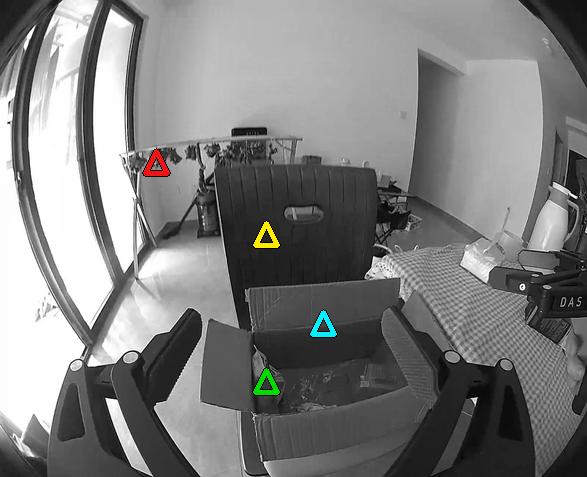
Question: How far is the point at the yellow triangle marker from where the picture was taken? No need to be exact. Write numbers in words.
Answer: Five hundred seven millimetres.

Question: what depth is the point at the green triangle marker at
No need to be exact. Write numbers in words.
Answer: Two hundred ninety-nine millimetres.

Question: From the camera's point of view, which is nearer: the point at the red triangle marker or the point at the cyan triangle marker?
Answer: The point at the cyan triangle marker.

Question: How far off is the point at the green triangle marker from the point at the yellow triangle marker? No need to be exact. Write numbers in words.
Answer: Three hundred twelve millimetres.

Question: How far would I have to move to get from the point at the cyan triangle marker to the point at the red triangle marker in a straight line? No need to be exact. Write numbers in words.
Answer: One thousand three hundred sixty-eight millimetres.

